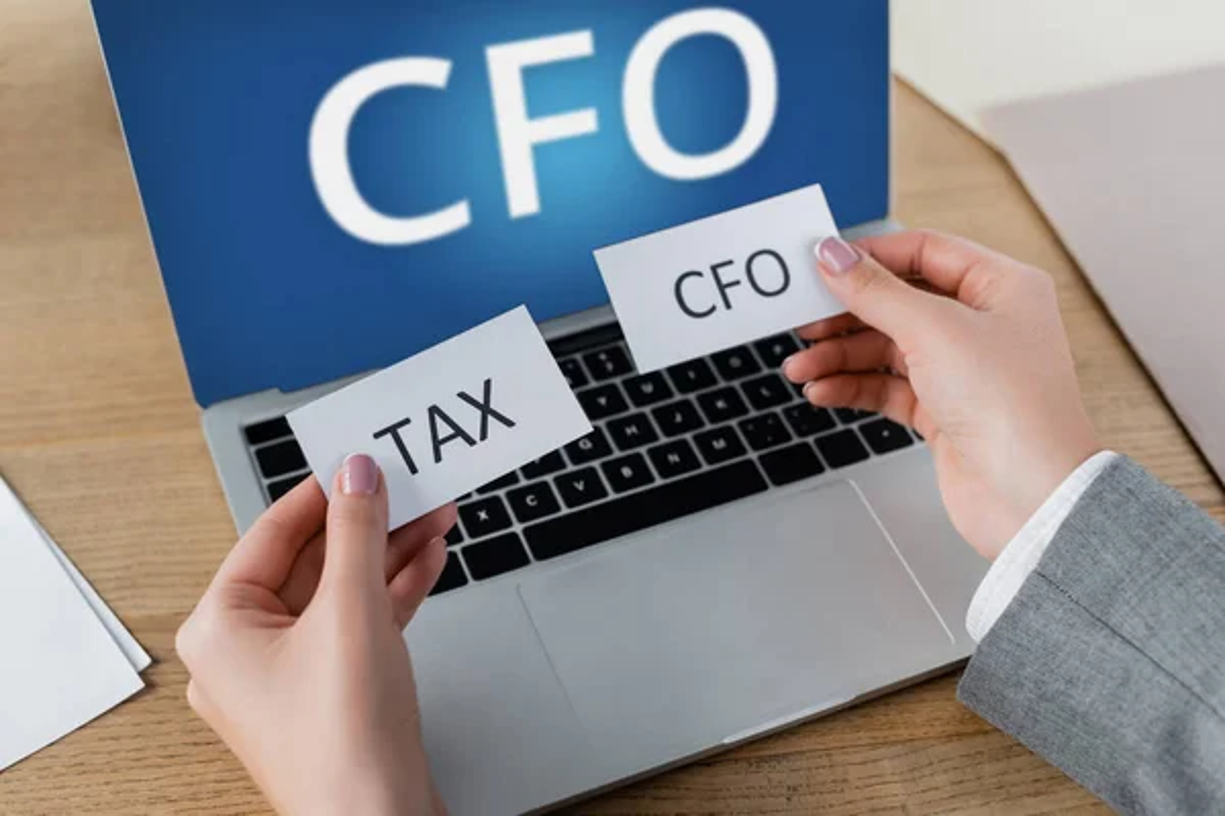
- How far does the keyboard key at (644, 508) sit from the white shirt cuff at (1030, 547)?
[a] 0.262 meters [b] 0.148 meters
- [b]
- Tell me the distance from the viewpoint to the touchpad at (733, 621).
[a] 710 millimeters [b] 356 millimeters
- [a]
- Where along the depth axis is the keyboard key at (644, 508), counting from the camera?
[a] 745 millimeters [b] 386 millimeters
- [a]
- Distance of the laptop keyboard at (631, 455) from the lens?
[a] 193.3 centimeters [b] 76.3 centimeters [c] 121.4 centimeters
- [b]
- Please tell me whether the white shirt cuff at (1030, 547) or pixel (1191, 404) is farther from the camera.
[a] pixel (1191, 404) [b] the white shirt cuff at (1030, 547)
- [a]
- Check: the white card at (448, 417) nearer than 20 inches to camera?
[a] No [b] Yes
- [a]
